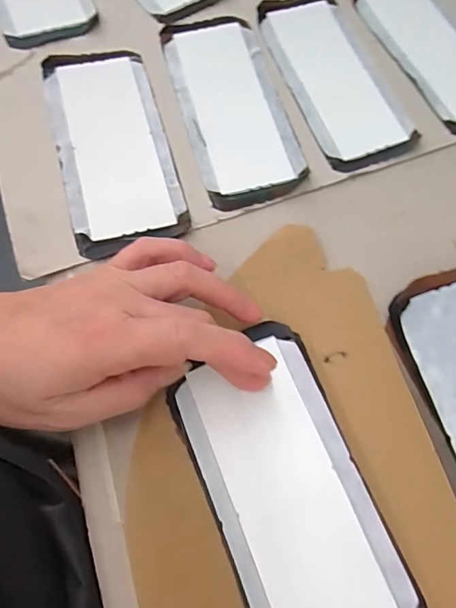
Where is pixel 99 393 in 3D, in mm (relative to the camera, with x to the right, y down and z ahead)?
(-57, 41, 225)

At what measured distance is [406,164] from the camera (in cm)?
30.5

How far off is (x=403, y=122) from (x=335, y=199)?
8.2cm

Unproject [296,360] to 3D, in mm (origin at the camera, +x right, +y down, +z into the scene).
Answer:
(39, 30, 249)

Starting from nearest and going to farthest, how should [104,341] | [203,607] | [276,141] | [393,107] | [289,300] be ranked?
[104,341] < [203,607] < [289,300] < [393,107] < [276,141]

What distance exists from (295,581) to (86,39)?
1.231 feet

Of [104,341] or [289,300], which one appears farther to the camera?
[289,300]

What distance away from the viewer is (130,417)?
26.0cm

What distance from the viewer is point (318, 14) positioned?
0.351 metres

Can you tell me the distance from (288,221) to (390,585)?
0.668 feet

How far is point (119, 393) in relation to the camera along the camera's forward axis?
22.9 cm

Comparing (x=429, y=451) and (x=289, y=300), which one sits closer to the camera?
(x=429, y=451)

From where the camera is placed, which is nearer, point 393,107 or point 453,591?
point 453,591

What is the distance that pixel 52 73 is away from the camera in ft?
1.111

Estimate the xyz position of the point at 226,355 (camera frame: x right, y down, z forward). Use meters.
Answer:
(0.001, 0.023, 0.214)

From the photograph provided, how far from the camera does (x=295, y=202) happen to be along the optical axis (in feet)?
0.980

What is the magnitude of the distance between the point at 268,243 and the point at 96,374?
128mm

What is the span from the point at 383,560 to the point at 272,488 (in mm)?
61

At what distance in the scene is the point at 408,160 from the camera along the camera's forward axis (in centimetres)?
30.5

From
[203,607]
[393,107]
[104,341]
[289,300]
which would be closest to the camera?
[104,341]

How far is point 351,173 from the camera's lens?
30.3 centimetres

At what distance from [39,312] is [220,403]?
9.7 cm

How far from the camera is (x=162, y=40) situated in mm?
346
